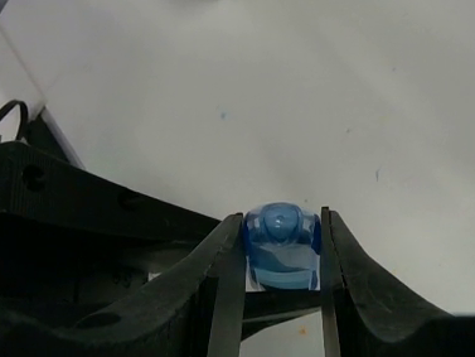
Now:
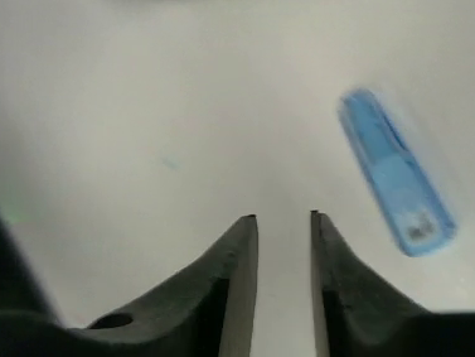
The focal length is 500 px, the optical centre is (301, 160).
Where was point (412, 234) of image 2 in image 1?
moved
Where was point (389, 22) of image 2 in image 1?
out of view
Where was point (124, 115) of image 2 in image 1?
[186, 91]
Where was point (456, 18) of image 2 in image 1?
out of view
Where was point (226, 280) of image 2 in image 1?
on the gripper
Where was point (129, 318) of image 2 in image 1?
on the gripper
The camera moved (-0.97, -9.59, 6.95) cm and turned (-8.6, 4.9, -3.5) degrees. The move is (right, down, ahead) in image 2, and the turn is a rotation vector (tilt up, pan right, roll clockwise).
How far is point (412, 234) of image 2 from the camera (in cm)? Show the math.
Match in image 1: it moved, so can't triangulate
Depth by eye ≈ 24.0 cm
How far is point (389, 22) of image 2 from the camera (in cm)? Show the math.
Match in image 1: out of view, so can't triangulate
Depth by eye ≈ 25.5 cm
